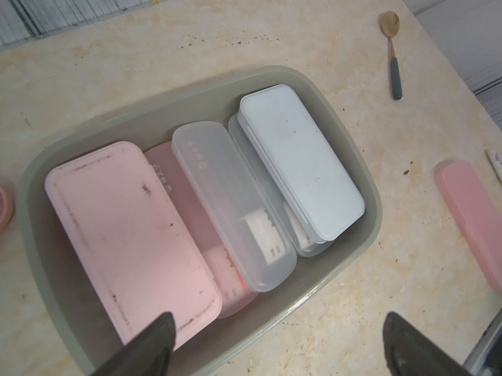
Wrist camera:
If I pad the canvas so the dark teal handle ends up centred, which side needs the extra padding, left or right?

right

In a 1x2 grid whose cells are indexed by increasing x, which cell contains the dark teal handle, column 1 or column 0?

column 1

